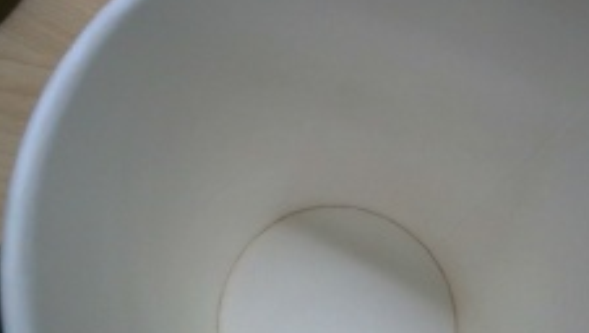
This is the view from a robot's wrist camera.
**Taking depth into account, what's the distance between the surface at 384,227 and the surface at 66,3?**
approx. 17.7cm

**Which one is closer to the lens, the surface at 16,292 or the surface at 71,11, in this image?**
the surface at 16,292

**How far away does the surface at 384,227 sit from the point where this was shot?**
approx. 13.3cm

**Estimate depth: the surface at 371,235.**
approx. 13.3cm

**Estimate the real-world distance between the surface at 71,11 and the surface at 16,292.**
approx. 20.5cm

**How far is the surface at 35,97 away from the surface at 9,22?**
approx. 4.2cm

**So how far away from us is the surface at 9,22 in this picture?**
approx. 23.4cm

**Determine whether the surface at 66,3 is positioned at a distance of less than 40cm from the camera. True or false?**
true

